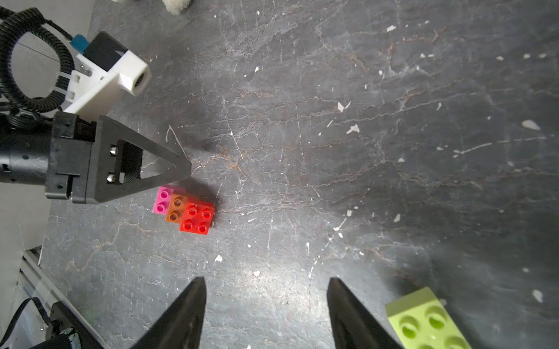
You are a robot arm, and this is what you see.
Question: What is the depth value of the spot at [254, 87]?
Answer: 234 millimeters

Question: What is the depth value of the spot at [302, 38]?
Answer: 214 millimeters

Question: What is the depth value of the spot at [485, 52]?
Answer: 149 millimeters

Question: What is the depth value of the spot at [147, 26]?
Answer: 343 millimeters

